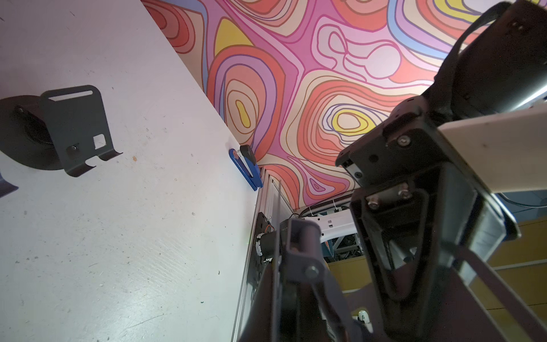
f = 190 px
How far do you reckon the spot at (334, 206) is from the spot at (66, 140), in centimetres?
It's about 80.7 cm.
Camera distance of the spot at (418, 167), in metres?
Around 0.118 m.
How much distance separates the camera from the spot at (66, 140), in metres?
The depth is 0.199 m.
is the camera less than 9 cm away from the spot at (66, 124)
nope
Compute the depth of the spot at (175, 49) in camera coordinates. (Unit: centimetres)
Close to 55.6 cm.
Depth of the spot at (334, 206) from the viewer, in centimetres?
About 82.5 cm.
